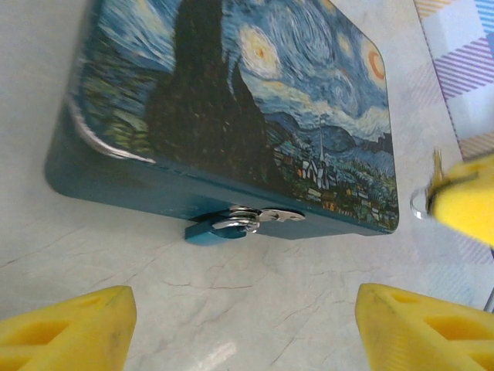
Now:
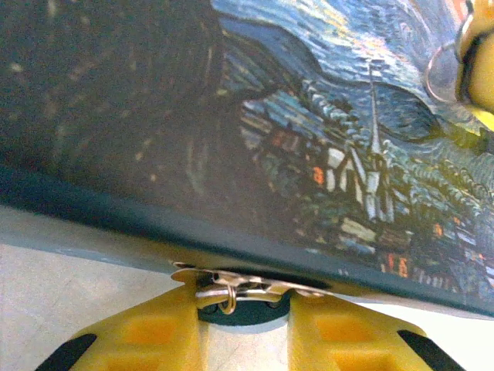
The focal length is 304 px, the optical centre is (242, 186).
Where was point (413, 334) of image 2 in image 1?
on the gripper
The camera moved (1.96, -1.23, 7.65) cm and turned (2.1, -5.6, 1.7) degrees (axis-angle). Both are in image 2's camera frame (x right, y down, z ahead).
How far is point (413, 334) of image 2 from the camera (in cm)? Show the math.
In image 1: it moves with the camera, so can't triangulate
Depth ≈ 6.2 cm
